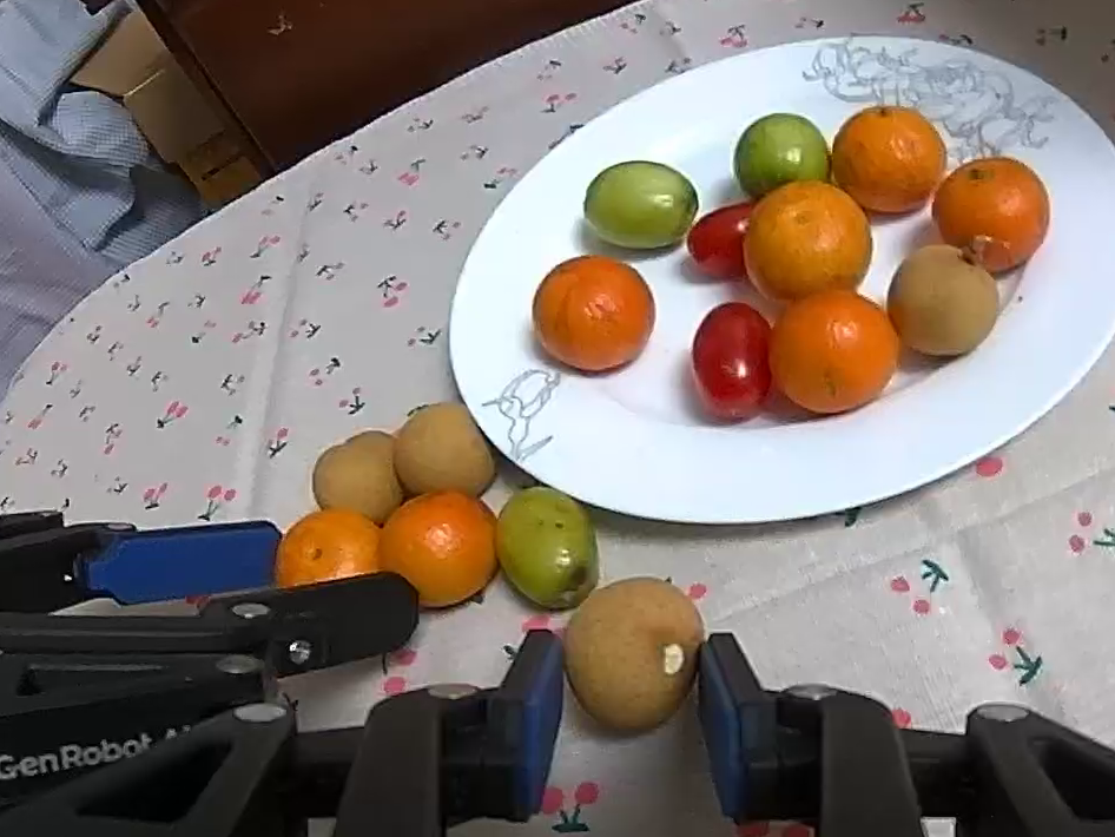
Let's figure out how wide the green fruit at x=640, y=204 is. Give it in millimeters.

34mm

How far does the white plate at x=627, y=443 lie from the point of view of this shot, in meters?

0.217m

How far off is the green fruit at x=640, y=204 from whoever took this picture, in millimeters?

256mm

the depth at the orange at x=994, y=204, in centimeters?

19.9cm

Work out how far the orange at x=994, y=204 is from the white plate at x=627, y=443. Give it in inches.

4.3in

